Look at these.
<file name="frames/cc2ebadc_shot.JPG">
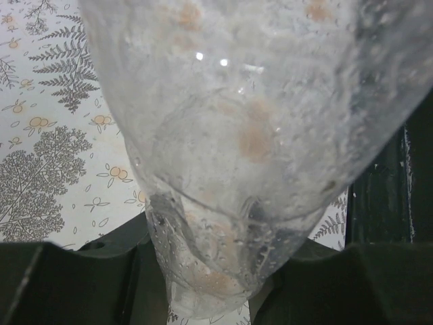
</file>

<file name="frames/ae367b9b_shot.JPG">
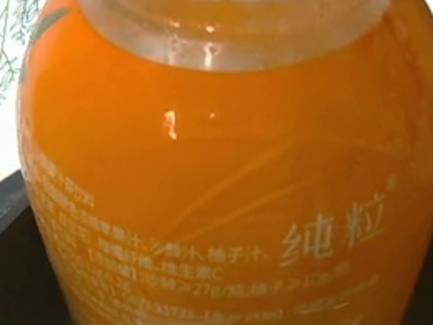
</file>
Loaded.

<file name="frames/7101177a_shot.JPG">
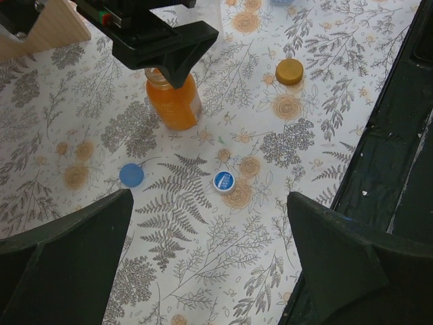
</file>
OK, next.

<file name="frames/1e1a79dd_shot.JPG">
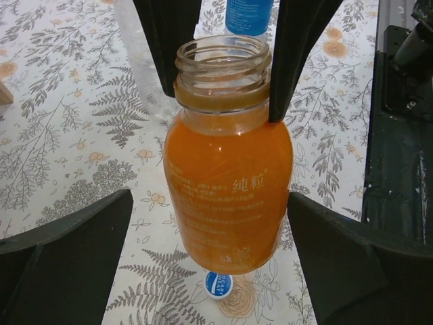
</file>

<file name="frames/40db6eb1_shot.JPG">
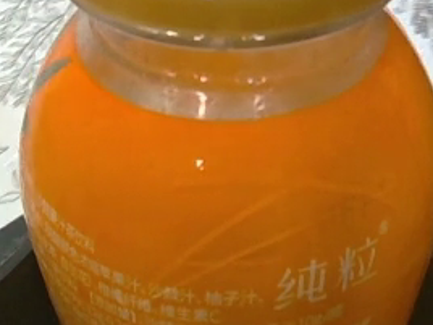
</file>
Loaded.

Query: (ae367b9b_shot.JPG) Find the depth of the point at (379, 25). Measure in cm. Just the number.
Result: 7.3
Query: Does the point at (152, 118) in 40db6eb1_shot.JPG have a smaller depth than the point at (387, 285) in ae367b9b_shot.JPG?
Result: yes
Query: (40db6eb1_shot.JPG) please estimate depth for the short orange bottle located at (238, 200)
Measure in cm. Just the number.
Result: 6.9
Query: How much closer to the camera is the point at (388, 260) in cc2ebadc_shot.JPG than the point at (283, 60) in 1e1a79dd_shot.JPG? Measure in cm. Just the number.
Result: 5.1
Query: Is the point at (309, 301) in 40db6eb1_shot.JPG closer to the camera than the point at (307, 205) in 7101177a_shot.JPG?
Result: yes
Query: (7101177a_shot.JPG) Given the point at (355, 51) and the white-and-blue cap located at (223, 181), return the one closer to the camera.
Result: white-and-blue cap located at (223, 181)
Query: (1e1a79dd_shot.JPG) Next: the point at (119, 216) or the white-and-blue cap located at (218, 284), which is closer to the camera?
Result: point at (119, 216)
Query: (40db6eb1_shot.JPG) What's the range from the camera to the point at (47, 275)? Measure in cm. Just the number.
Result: 9.1
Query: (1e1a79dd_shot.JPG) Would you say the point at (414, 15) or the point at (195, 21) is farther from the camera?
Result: point at (414, 15)
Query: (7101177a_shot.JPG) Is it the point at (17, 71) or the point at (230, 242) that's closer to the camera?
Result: point at (230, 242)
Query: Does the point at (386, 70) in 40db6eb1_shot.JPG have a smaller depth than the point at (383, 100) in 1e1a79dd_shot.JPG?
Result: yes
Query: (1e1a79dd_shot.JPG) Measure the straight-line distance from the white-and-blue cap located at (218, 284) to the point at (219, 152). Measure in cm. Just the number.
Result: 19.1
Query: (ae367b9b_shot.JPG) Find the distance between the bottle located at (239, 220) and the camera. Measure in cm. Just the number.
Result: 7.2
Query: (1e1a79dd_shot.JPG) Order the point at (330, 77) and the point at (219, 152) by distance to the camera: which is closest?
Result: point at (219, 152)
